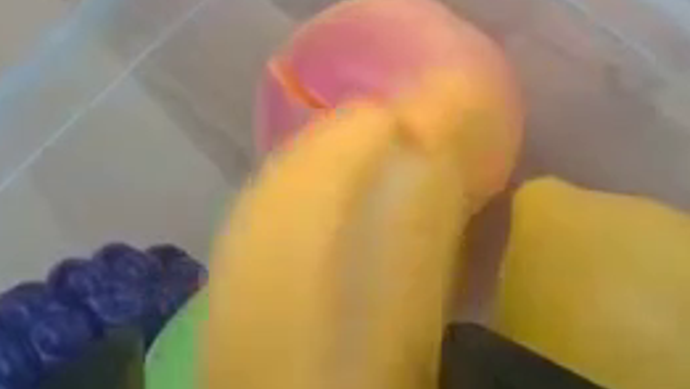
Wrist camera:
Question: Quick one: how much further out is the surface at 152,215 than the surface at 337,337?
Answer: 11.7 cm

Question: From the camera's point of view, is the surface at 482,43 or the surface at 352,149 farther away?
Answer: The surface at 482,43

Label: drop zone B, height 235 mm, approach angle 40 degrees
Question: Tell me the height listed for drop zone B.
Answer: 235 mm

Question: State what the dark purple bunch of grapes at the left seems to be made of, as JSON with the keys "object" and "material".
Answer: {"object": "purple grapes", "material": "plastic"}

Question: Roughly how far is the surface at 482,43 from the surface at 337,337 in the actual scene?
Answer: 8.1 cm

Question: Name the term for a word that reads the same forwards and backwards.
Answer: A palindrome

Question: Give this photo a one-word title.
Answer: Fruit

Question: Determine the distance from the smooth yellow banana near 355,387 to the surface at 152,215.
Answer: 13.1 cm

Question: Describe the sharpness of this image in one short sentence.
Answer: The image is blurry and low in resolution.

